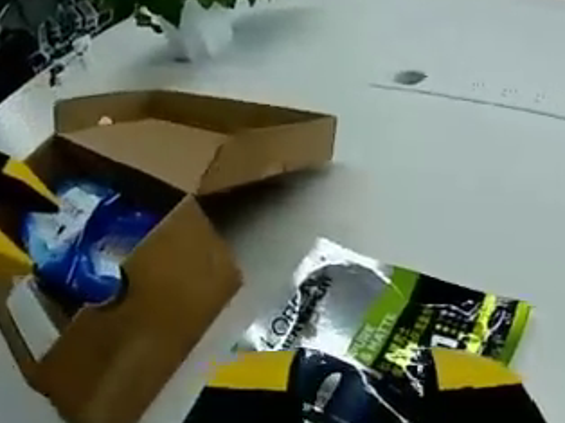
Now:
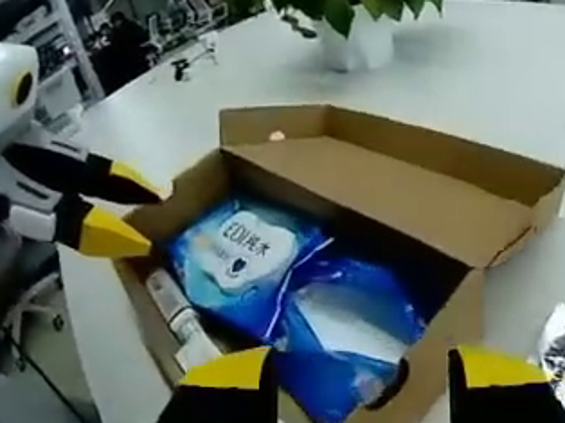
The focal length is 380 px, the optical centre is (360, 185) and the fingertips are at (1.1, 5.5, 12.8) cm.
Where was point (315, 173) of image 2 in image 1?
[121, 146]
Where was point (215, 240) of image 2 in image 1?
[52, 215]
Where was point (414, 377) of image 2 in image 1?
[141, 289]
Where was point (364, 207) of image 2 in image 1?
[144, 166]
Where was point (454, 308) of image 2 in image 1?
[169, 228]
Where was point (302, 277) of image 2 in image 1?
[100, 230]
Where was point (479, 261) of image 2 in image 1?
[193, 188]
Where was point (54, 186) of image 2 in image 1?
out of view
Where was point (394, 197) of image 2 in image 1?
[171, 154]
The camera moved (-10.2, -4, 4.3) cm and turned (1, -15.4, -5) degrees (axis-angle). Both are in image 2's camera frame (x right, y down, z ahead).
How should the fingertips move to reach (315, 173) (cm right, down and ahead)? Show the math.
In image 1: (121, 146)
Lens distortion: too large to triangulate
Depth by eye ≈ 31.9 cm
Right of the camera = (x − centre x) × depth / focal length = (315 − 360) × 31.9 / 380 = -3.8 cm
Down from the camera = (y − centre y) × depth / focal length = (173 − 185) × 31.9 / 380 = -1.0 cm
From the fingertips = (right, down, depth) − fingertips = (-3.8, -1.0, 31.9) − (1.1, 5.5, 12.8) = (-4.9, -6.5, 19.1) cm
Between the fingers? no
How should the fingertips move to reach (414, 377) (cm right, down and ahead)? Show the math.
In image 1: (141, 289)
Lens distortion: too large to triangulate
Depth by eye ≈ 16.4 cm
Right of the camera ≈ 2.6 cm
Down from the camera ≈ 9.2 cm
From the fingertips = (right, down, depth) − fingertips = (2.6, 9.2, 16.4) − (1.1, 5.5, 12.8) = (1.5, 3.7, 3.6) cm
Between the fingers? no
